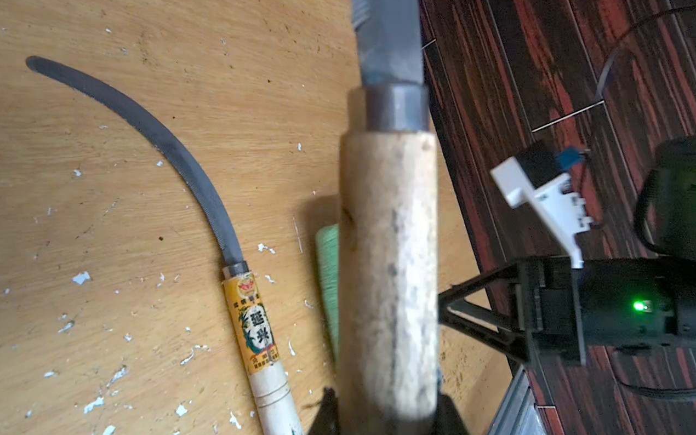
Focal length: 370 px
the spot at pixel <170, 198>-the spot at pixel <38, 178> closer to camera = the spot at pixel <38, 178>
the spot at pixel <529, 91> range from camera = 58.4 centimeters
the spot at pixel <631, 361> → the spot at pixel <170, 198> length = 68.1 centimeters
